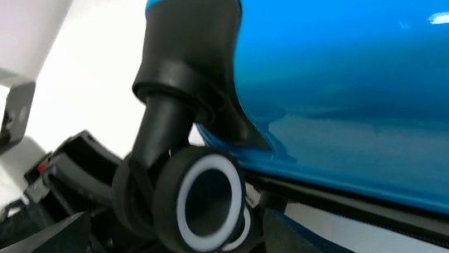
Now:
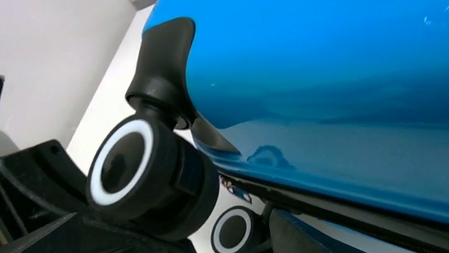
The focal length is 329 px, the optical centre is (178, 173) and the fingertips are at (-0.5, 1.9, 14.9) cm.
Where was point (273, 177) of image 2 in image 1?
[298, 175]
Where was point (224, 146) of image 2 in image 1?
[250, 142]
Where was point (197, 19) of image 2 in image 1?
out of view
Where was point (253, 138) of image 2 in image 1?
[297, 135]
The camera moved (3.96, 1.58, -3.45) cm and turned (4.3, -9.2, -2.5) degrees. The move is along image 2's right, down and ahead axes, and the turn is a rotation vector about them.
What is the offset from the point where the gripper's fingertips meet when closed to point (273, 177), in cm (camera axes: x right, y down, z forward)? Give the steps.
Match in image 1: (298, 175)
Lens distortion: small
With the camera's turn undone = (298, 175) rotated by (-4.3, 9.2, 2.5) degrees = (362, 208)
Disparity in x = 362 - 273 = 89 px
Pixels from centre = 362 - 178 = 184 px
Depth = (focal length * move right - pixels from centre * move ahead) / disparity = (329 * 3.96 - 184 * (-3.45)) / 89 = (1302.84 - (-634.8)) / 89 = 1937.64 / 89 = 21.8 cm
Right of the camera = (x - centre x) * depth / focal length = (273 - 178) * 21.8 / 329 = 6.3 cm
Down from the camera = (y - centre y) * depth / focal length = (177 - 173) * 21.8 / 329 = 0.3 cm
From the fingertips = (right, down, depth) - fingertips = (6.3, 0.3, 21.8) - (-0.5, 1.9, 14.9) = (6.8, -1.6, 6.9) cm
Between the fingers? no
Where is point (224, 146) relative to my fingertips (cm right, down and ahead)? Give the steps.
Match in image 1: (250, 142)
Lens distortion: small
With the camera's turn undone = (250, 142) rotated by (-4.3, 9.2, 2.5) degrees = (308, 170)
Disparity in x = 308 - 224 = 84 px
Pixels from centre = 308 - 178 = 130 px
Depth = (focal length * move right - pixels from centre * move ahead) / disparity = (329 * 3.96 - 130 * (-3.45)) / 84 = (1302.84 - (-448.5)) / 84 = 1751.34 / 84 = 20.8 cm
Right of the camera = (x - centre x) * depth / focal length = (224 - 178) * 20.8 / 329 = 2.9 cm
Down from the camera = (y - centre y) * depth / focal length = (146 - 173) * 20.8 / 329 = -1.7 cm
From the fingertips = (right, down, depth) - fingertips = (2.9, -1.7, 20.8) - (-0.5, 1.9, 14.9) = (3.4, -3.6, 5.9) cm
Between the fingers? no
